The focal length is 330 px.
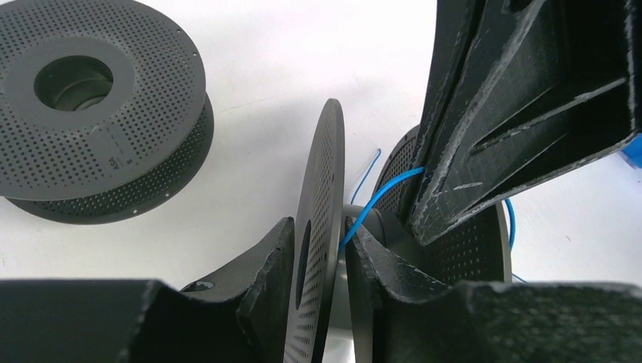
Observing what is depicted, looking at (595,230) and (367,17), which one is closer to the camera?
(595,230)

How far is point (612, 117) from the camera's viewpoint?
10.9 centimetres

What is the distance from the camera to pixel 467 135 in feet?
0.349

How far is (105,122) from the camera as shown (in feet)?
0.811

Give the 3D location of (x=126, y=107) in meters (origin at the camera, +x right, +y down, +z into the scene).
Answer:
(-0.156, -0.061, 0.255)

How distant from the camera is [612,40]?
0.095 metres

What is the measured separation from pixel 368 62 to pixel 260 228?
24.9 cm

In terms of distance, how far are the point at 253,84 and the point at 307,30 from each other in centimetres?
11.1

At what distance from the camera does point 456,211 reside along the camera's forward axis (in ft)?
0.386

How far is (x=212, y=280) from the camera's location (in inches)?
3.02

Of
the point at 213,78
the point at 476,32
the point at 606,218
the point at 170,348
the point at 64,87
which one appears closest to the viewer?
the point at 170,348

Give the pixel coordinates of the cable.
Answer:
(378,197)

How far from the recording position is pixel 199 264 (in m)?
0.284

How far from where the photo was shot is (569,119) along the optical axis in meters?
0.118

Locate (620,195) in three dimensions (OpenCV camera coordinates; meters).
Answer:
(0.370, 0.012, 0.406)

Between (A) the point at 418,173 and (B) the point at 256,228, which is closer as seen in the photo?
(A) the point at 418,173

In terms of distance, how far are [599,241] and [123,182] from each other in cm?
48.5

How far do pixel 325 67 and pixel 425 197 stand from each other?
321 mm
